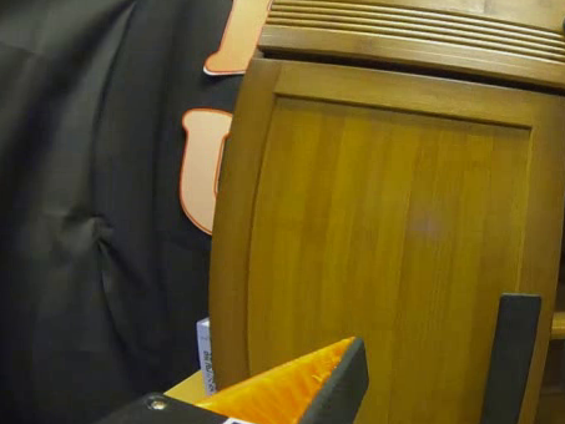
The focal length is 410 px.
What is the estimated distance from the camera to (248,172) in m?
0.31

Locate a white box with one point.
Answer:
(205,353)

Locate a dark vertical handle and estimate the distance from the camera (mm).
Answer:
(509, 363), 238 mm

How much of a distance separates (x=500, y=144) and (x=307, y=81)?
16.3 centimetres

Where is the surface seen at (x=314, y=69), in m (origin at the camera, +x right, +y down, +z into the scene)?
(0.020, -0.126, 0.301)

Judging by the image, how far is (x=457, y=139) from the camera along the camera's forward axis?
0.889 feet

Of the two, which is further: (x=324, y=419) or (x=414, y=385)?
(x=414, y=385)

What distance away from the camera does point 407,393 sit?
0.28 metres

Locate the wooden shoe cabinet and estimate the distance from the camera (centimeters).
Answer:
(472, 29), 26.7 centimeters

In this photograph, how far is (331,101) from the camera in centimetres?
29.8

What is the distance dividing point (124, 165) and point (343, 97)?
2.690 ft

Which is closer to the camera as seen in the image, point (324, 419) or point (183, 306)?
point (324, 419)

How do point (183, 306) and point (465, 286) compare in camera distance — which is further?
point (183, 306)

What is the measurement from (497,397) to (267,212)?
0.761ft

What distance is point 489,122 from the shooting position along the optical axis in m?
0.26

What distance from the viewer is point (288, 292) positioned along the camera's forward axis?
0.31 metres

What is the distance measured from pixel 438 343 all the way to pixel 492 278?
7.2 centimetres

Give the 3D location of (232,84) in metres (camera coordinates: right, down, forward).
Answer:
(-0.135, -0.323, 0.903)

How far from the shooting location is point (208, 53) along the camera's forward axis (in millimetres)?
931

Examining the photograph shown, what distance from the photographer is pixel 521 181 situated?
0.844 ft
